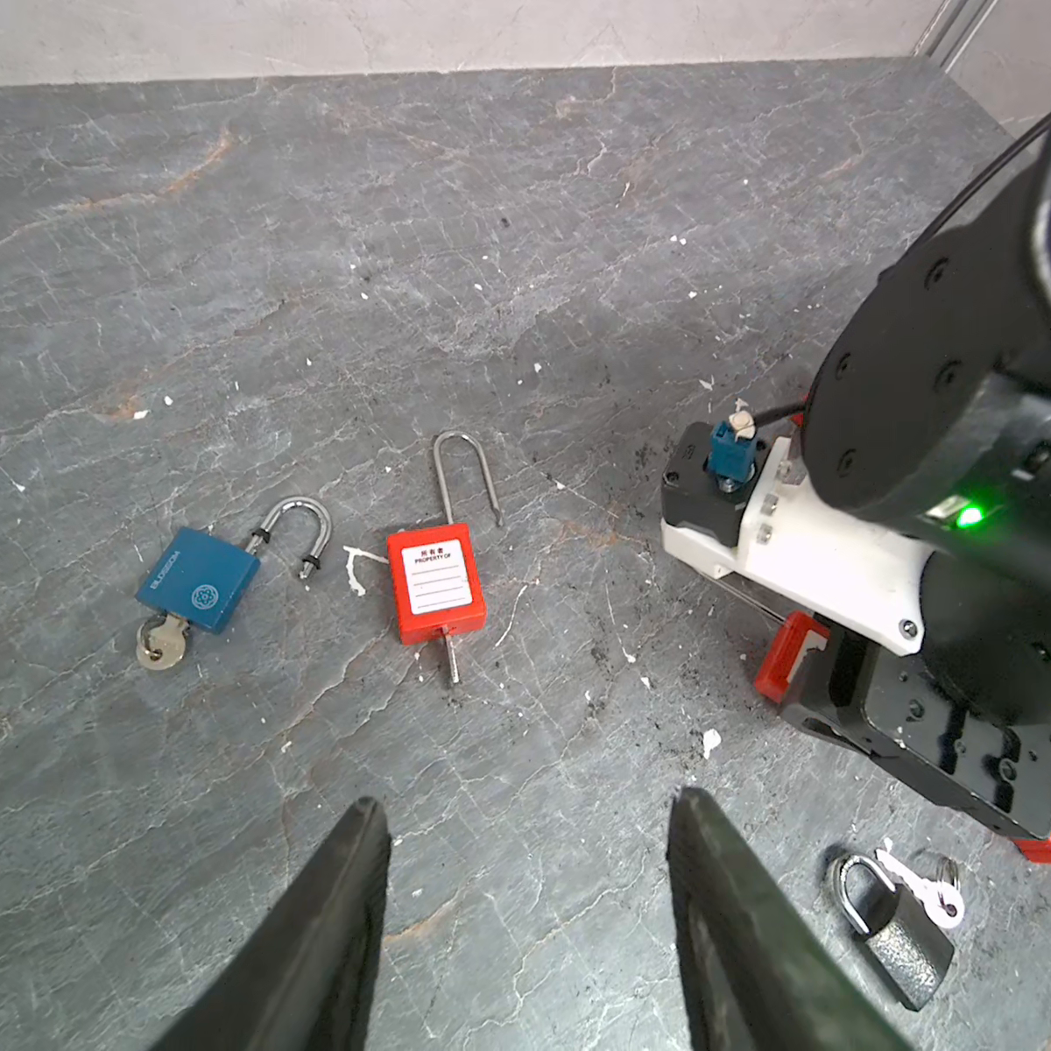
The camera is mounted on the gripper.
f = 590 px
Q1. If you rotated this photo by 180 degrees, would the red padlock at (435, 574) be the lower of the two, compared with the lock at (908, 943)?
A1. Yes.

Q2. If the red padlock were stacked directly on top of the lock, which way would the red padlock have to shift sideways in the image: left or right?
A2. Right.

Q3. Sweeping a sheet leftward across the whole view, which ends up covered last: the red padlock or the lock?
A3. The red padlock.

